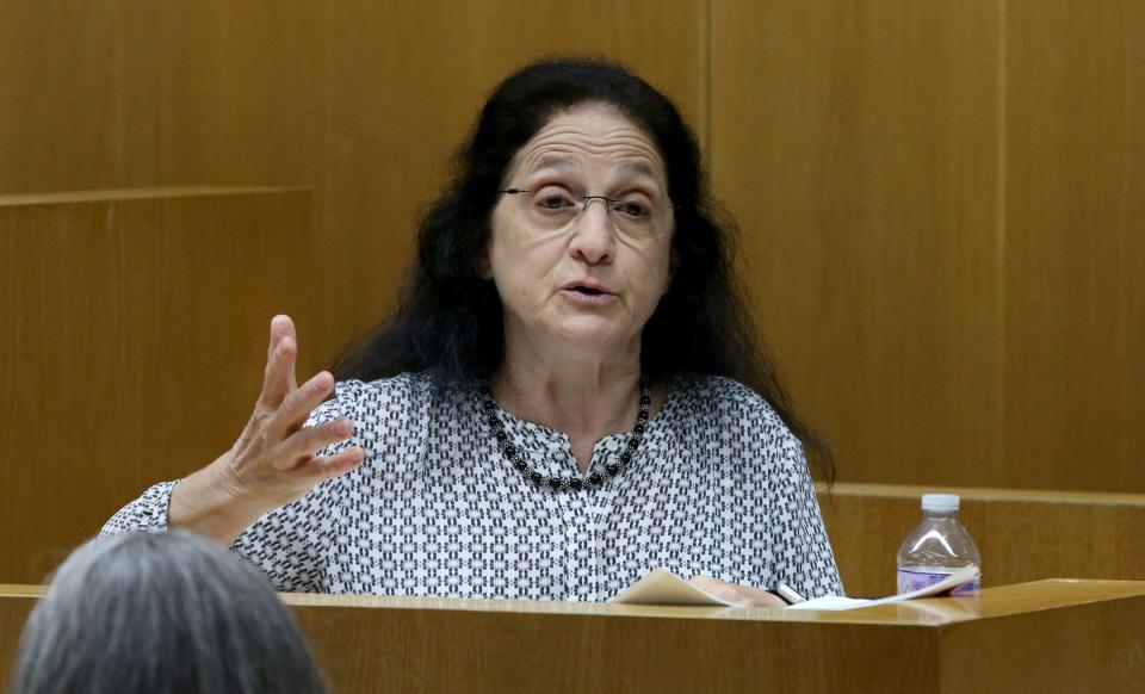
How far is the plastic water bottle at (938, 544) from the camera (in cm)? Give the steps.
Edges: (952, 494), (953, 595)
True span ≈ 7.4 cm
Apparent span = √((953 − 952)² + (595 − 494)²) = 101 px
Focal length ≈ 8160 px
Depth = focal length × true span ÷ apparent span = 8160 × 7.4 ÷ 101 = 597.9 cm
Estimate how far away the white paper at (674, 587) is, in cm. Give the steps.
Edges: (611, 601), (734, 603)
True span ≈ 8.3 cm
Apparent span = √((734 − 611)² + (603 − 601)²) = 123 px
Depth = focal length × true span ÷ apparent span = 8160 × 8.3 ÷ 123 = 550.6 cm
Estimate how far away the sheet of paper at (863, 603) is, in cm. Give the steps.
Edges: (789, 610), (980, 570)
True span ≈ 13.3 cm
Apparent span = √((980 − 789)² + (610 − 570)²) = 195 px
Depth = focal length × true span ÷ apparent span = 8160 × 13.3 ÷ 195 = 556.6 cm
